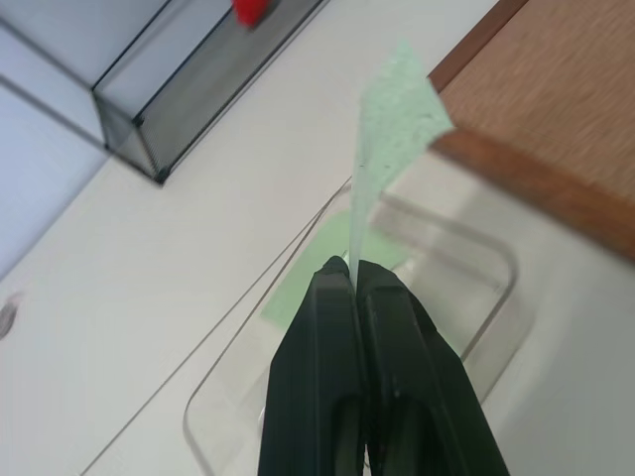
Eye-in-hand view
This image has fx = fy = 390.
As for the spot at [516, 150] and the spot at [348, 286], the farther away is the spot at [516, 150].
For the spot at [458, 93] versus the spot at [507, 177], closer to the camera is the spot at [507, 177].
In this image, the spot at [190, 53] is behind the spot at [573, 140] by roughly 354 millimetres.
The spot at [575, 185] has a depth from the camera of 180 millimetres.
